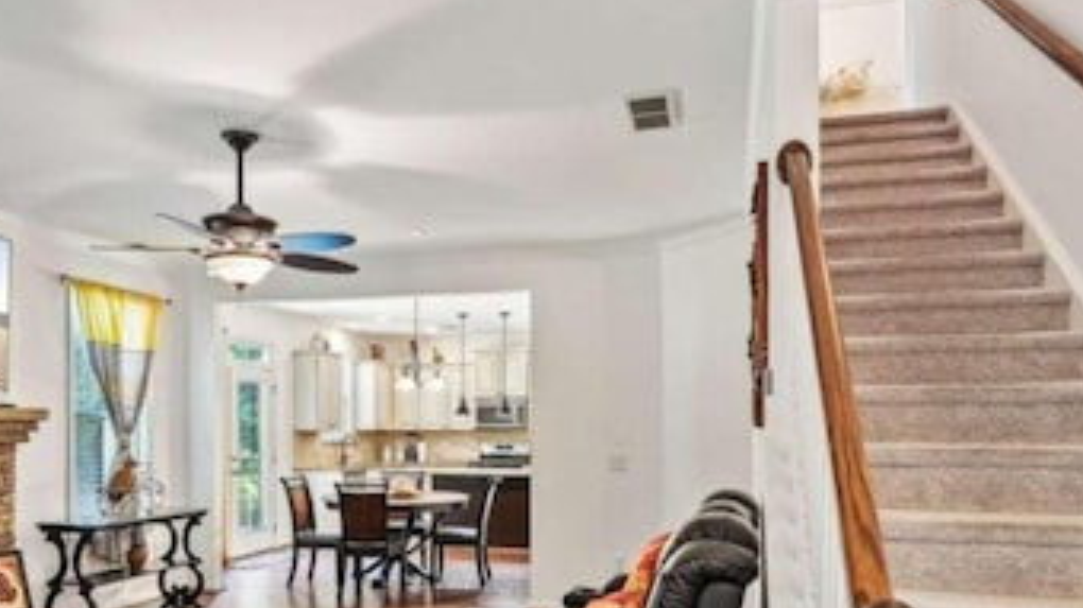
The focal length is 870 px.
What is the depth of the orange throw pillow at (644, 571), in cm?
313.1
